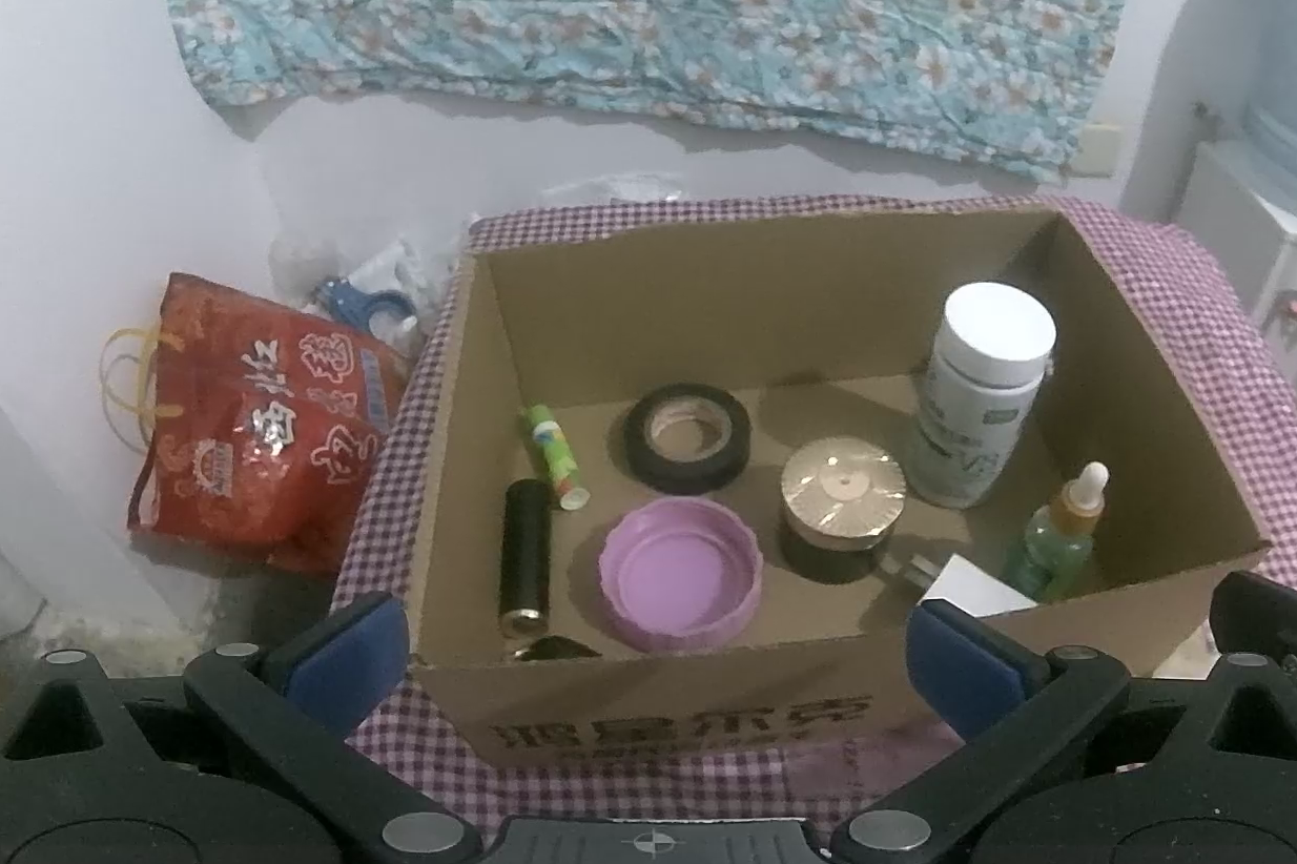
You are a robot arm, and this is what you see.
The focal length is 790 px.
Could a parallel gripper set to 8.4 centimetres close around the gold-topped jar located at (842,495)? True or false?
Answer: True.
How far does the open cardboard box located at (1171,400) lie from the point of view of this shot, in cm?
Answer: Approx. 27.9 centimetres.
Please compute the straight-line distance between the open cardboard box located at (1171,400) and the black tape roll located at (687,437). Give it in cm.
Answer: Approx. 24.0 centimetres.
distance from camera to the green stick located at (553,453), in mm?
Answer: Approx. 396 millimetres.
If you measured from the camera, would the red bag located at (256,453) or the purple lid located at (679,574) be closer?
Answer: The purple lid.
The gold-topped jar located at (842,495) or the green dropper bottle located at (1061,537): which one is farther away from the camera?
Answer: The gold-topped jar.
